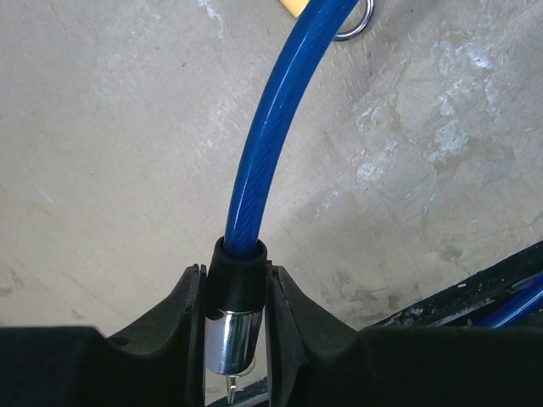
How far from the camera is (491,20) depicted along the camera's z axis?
175mm

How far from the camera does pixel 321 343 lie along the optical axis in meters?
0.07

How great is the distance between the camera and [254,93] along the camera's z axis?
21.3cm

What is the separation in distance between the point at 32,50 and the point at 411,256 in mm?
280

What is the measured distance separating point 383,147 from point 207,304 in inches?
5.42

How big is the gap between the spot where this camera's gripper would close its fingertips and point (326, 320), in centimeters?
6.3

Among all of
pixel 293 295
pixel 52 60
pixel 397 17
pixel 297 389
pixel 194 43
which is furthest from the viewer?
pixel 52 60

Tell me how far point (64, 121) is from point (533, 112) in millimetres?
280

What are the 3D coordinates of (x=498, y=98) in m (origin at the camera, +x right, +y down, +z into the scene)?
(0.113, -0.052, 0.191)

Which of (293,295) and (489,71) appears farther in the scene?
(489,71)

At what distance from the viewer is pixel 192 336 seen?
8.6 centimetres

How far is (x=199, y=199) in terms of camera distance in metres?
0.26

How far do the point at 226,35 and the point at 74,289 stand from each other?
28.8 centimetres

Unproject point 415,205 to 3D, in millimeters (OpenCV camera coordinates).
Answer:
(87, 1, 231)

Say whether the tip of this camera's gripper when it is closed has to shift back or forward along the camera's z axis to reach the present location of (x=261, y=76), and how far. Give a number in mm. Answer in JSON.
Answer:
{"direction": "forward", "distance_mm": 59}

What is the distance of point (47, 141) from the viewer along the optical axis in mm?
259

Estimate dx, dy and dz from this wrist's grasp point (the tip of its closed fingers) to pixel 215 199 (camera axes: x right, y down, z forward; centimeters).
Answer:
(-2.7, -3.1, 11.0)

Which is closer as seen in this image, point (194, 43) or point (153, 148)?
point (194, 43)

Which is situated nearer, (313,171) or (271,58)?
(271,58)

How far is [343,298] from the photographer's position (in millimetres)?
284

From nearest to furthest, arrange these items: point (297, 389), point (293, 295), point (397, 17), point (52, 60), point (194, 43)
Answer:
point (297, 389) < point (293, 295) < point (397, 17) < point (194, 43) < point (52, 60)

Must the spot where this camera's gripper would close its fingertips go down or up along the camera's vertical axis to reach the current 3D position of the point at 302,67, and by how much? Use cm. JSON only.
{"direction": "up", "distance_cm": 6.5}

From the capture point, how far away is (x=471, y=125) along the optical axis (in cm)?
20.0

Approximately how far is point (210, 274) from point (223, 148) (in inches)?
4.70

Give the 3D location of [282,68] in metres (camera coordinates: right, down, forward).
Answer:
(0.003, -0.037, 0.102)

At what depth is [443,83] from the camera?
0.19 metres

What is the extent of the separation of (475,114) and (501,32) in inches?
1.53
